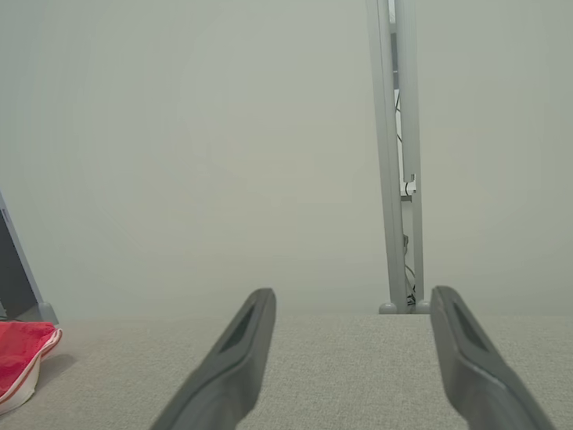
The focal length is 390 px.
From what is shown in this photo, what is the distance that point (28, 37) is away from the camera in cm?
93.0

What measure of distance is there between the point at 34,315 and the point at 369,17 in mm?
1844

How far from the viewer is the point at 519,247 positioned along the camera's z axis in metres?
0.644

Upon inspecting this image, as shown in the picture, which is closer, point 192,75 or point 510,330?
point 510,330

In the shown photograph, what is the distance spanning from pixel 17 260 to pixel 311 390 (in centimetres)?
196.8

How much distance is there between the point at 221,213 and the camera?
0.859 m

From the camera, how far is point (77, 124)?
0.937m

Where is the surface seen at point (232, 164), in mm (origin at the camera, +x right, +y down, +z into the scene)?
(-104, -98, 821)

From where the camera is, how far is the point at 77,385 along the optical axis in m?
0.417

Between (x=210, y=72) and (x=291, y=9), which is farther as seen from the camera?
(x=210, y=72)

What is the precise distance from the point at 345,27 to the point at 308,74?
0.098 meters

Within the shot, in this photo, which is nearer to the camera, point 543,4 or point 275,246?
point 543,4

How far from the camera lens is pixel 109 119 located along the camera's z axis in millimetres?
905

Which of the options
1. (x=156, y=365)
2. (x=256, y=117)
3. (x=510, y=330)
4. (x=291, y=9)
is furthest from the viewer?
(x=256, y=117)

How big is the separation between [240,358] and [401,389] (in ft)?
0.912

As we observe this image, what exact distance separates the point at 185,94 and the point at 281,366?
24.24 inches

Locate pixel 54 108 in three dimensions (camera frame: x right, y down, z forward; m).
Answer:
(-0.495, -0.224, 0.950)

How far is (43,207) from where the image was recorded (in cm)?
104.0

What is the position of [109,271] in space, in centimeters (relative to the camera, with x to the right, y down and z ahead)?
(-43.0, 14.3, 101.8)

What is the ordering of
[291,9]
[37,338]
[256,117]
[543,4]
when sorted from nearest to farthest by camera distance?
[37,338] < [543,4] < [291,9] < [256,117]

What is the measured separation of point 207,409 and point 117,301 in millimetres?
1071

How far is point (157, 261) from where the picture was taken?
955 millimetres

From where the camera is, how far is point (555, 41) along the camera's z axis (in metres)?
0.564
